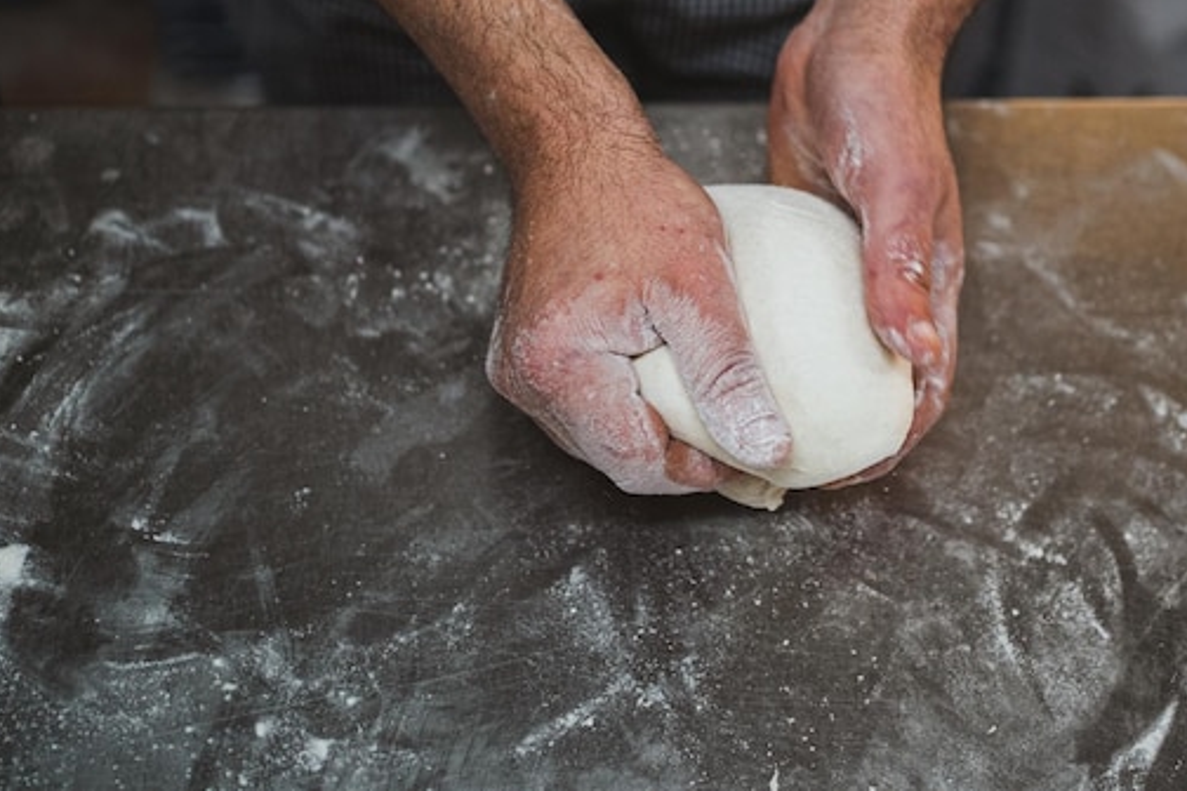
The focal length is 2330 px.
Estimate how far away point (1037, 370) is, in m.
1.062
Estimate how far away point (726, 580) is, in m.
0.976
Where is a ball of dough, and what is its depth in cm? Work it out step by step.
Location: (799, 344)
Edge pixels: (776, 187), (818, 483)
Size in the image = sqrt((818 - 776)^2 + (483 - 187)^2) = 299 px
Actual size ≈ 12.5 cm
Distance = focal length * actual size / size in the image = 2330 * 12.5 / 299 = 97.4 cm
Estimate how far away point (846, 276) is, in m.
0.991
